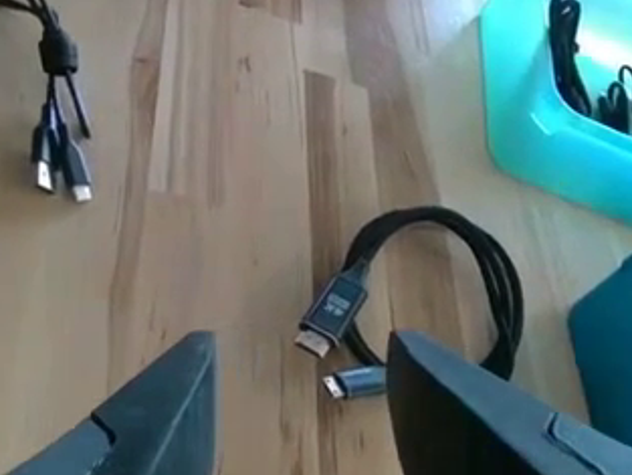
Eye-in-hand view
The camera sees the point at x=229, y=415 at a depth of 0.28 meters.
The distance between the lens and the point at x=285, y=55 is 0.41 meters.
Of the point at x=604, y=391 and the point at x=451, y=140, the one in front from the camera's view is the point at x=604, y=391.
